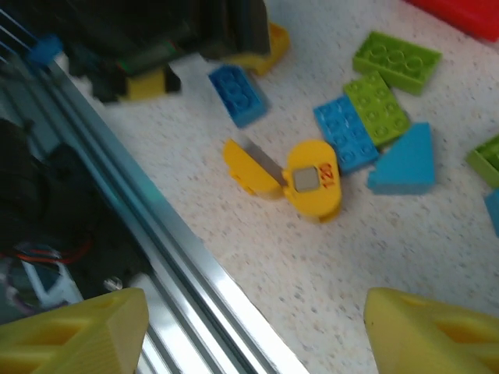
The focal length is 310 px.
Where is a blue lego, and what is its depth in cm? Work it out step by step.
Position in the image: (404, 171)
Edge pixels: (401, 137), (401, 194)
Size in the image = 194 − 137 = 57 px
Physical size ≈ 4.3 cm
Distance from the camera = focal length × physical size / size in the image = 310 × 4.3 / 57 = 23.4 cm
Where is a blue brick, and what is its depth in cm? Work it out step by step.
Position in the image: (245, 103)
Edge pixels: (223, 102), (252, 85)
Size in the image = √((252 − 223)² + (102 − 85)²) = 34 px
Physical size ≈ 3.2 cm
Distance from the camera = focal length × physical size / size in the image = 310 × 3.2 / 34 = 29.2 cm
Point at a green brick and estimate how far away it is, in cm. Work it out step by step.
Position in the image: (406, 65)
Edge pixels: (359, 48), (430, 74)
Size in the image = √((430 − 359)² + (74 − 48)²) = 76 px
Physical size ≈ 6.3 cm
Distance from the camera = focal length × physical size / size in the image = 310 × 6.3 / 76 = 25.7 cm
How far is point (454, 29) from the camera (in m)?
0.271
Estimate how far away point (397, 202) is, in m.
0.242
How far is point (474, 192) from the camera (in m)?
0.228
